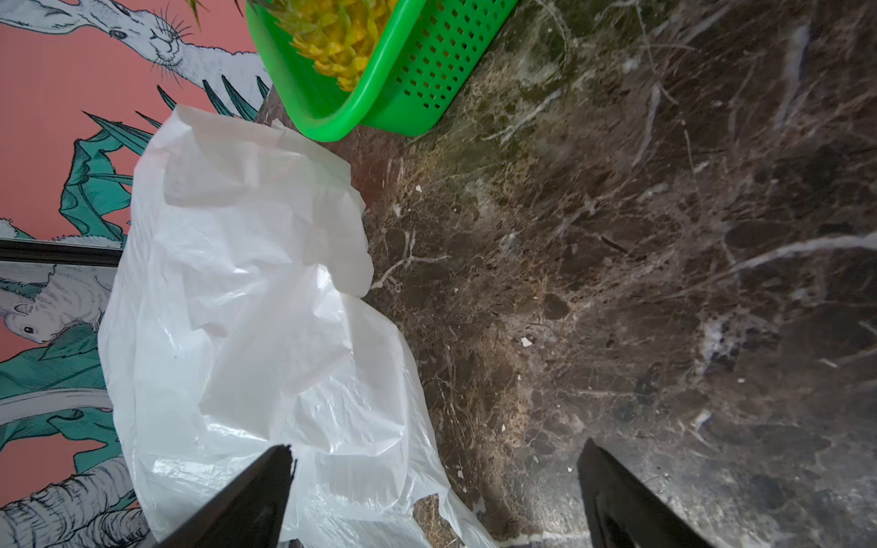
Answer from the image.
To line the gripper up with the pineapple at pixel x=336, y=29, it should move 63 mm to the left and 134 mm up.
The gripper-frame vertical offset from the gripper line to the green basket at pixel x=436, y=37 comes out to 132 mm up.
